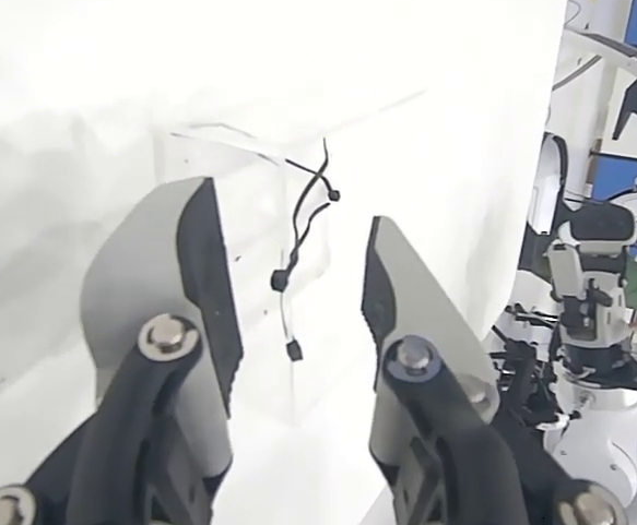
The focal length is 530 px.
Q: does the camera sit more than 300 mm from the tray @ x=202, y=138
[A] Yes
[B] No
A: [B]
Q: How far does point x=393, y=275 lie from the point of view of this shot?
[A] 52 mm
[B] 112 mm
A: [B]
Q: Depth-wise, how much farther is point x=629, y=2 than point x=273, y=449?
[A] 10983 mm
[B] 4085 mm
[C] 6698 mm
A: [B]
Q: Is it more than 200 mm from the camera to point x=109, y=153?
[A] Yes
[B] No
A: [B]
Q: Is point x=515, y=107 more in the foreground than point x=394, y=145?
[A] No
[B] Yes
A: [A]
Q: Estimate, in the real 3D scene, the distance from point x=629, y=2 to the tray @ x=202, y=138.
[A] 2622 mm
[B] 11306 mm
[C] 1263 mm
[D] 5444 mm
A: [D]
